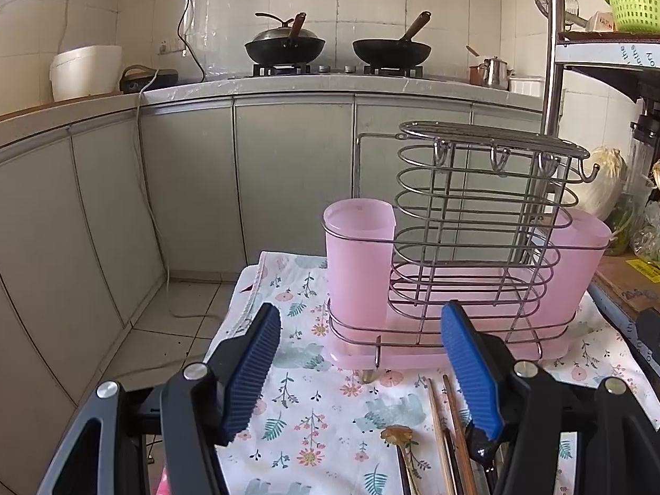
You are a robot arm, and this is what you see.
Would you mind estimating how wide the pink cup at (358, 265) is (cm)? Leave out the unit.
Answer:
5.3
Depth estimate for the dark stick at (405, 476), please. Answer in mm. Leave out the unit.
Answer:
204
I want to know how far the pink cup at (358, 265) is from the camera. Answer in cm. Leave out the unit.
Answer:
26.1
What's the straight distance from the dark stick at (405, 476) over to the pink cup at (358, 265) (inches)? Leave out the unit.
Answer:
7.3
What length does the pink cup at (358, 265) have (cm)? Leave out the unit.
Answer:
12.0
